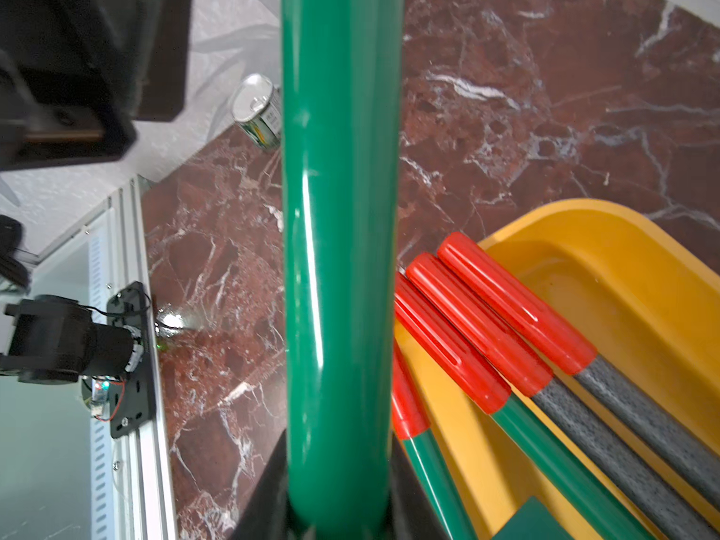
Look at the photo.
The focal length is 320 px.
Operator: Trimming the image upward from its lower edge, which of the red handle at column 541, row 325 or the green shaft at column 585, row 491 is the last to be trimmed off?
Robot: the red handle
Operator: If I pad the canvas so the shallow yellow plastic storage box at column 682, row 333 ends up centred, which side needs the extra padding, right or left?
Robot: right
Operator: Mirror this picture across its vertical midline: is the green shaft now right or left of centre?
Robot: left
